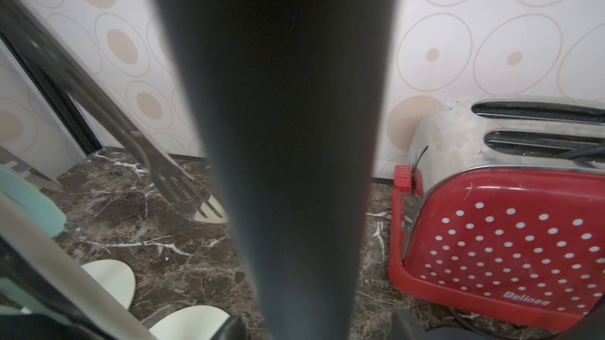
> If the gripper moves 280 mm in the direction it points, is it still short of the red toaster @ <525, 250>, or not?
no
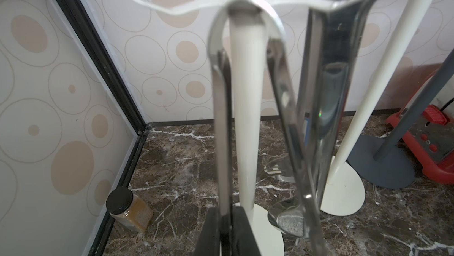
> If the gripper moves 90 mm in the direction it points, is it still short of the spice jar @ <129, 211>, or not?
yes
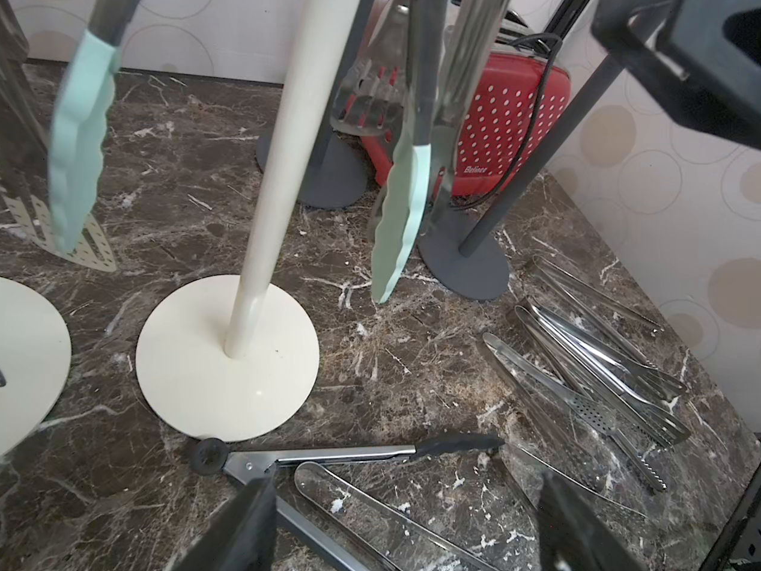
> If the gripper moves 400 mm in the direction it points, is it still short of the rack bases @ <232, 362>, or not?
no
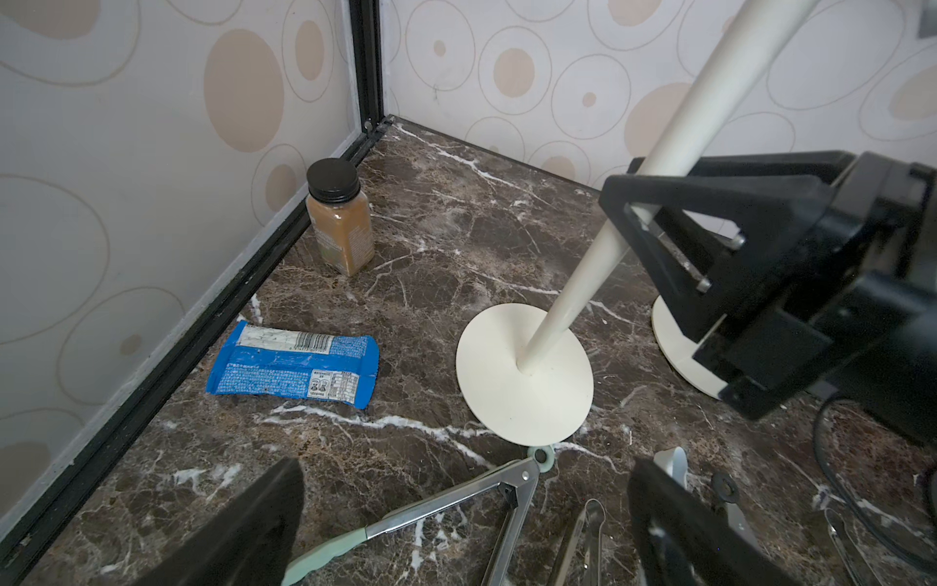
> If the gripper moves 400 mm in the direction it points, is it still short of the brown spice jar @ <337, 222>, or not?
no
